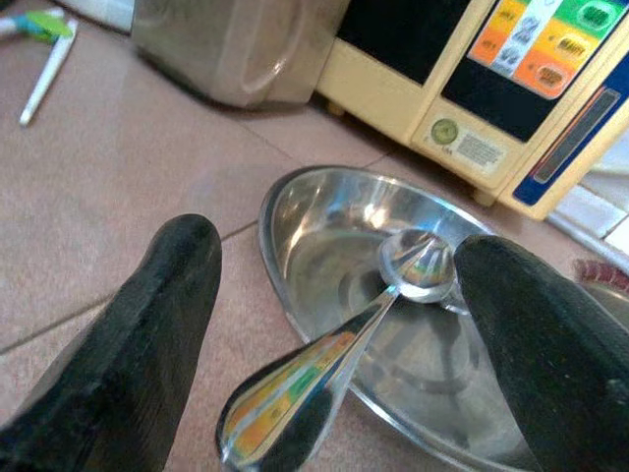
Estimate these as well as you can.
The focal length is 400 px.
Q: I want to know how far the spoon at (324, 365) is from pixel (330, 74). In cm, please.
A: About 28.3 centimeters
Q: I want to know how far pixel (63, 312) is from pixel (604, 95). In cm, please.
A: About 31.8 centimeters
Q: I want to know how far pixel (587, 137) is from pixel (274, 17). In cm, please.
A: About 22.2 centimeters
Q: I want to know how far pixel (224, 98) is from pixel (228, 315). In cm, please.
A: About 16.6 centimeters
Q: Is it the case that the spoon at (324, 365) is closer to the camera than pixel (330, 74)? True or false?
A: True
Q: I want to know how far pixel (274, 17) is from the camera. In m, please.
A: About 0.236 meters
